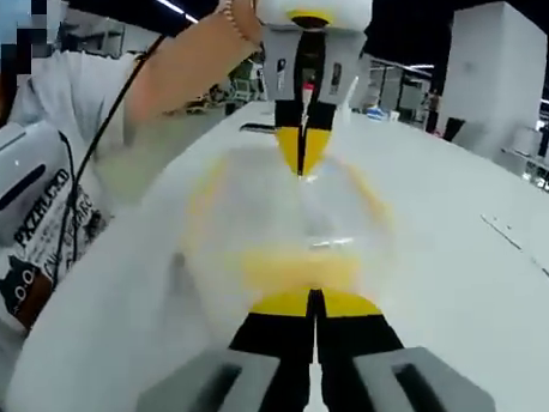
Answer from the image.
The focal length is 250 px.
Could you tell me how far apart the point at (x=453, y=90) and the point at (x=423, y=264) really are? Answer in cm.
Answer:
354 cm.
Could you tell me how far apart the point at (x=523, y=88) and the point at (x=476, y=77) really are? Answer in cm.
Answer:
67 cm.
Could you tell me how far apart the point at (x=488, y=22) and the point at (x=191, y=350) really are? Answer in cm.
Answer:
368 cm.
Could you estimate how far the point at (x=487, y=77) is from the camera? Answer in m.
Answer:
1.85 m.
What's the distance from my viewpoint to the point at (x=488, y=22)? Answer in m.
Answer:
1.56 m.
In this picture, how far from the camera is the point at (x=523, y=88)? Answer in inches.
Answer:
65 in.
